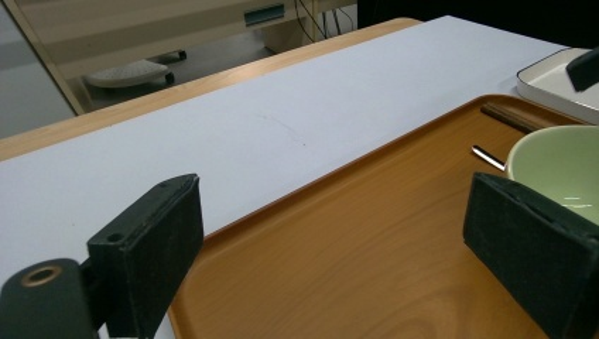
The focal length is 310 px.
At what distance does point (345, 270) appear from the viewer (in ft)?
0.66

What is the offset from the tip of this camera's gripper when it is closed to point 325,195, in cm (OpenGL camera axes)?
(1.1, -1.4, -13.7)

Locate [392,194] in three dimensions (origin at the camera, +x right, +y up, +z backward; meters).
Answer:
(0.074, -0.020, -0.248)

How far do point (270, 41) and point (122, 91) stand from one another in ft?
3.10

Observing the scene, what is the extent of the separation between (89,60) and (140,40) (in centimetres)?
20.2

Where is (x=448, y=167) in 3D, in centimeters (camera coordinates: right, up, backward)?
(12.9, 0.1, -26.6)

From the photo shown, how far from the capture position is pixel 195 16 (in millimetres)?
1280

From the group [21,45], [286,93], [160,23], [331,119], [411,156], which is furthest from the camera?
[160,23]

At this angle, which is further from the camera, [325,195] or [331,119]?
[331,119]

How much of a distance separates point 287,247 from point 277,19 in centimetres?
149.5

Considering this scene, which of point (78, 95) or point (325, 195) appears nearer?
point (325, 195)

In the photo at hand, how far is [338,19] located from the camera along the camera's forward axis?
5.705ft

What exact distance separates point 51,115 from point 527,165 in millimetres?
1474

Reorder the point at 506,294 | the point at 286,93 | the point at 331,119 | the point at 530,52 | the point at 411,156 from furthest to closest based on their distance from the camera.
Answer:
1. the point at 530,52
2. the point at 286,93
3. the point at 331,119
4. the point at 411,156
5. the point at 506,294

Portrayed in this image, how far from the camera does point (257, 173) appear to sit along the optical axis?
28.0 cm

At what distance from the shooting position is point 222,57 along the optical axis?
6.521ft

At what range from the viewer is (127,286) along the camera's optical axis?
0.200 feet

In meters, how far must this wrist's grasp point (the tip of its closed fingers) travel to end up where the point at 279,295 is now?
0.11

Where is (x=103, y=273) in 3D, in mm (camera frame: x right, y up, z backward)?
(-40, -21, -61)

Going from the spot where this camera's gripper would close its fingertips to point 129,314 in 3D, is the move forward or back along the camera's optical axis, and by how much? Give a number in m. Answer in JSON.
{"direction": "back", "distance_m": 0.051}

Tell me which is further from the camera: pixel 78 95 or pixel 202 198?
pixel 78 95

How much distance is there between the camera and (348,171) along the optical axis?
10.31 inches

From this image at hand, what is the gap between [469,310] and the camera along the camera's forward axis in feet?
0.58

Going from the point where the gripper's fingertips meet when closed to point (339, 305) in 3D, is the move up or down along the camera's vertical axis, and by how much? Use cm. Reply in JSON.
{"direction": "down", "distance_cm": 7.5}

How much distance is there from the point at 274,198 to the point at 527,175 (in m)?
0.18

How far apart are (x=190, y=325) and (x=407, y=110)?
292mm

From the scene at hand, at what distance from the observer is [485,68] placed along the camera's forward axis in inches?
15.98
